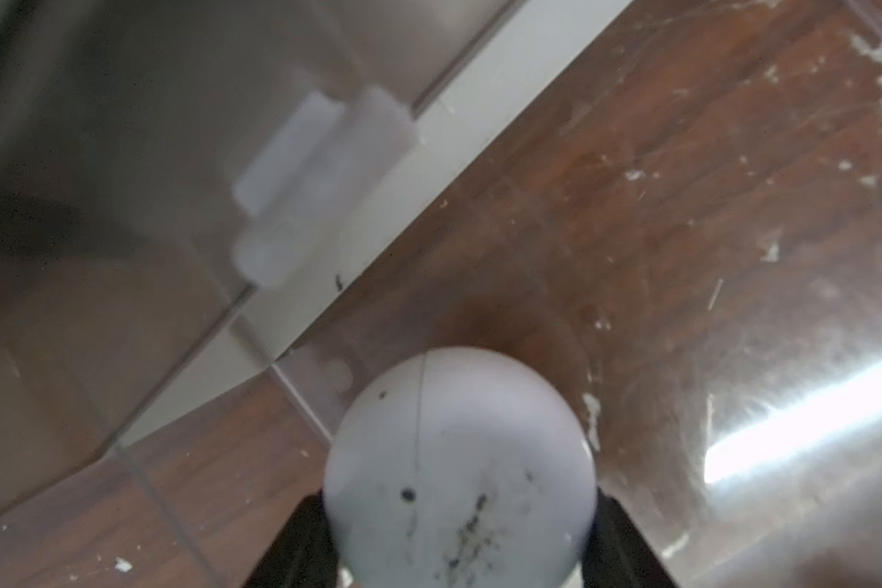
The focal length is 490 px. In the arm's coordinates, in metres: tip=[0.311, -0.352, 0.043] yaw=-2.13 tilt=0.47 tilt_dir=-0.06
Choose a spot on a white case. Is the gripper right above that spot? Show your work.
White case: pixel (459, 483)
Where the gripper would land: (455, 499)
Error right in the picture ~ 0.003 m
Error up in the picture ~ 0.012 m
Picture right, in the arm's axes = (cos(yaw), sin(yaw)) = (cos(-2.13), sin(-2.13)) = (-0.531, -0.848)
Picture up, in the arm's axes = (-sin(yaw), cos(yaw)) = (0.848, -0.531)
Move = error right * picture right + error up * picture up = 0.003 * (-0.531, -0.848) + 0.012 * (0.848, -0.531) = (0.009, -0.009) m
Goal = tip + move = (0.311, -0.352) + (0.009, -0.009) = (0.320, -0.361) m
Length of the move = sqrt(0.009**2 + (-0.009)**2) = 0.013 m
Lined up (within 0.02 m)? 0.013 < 0.02, so yes
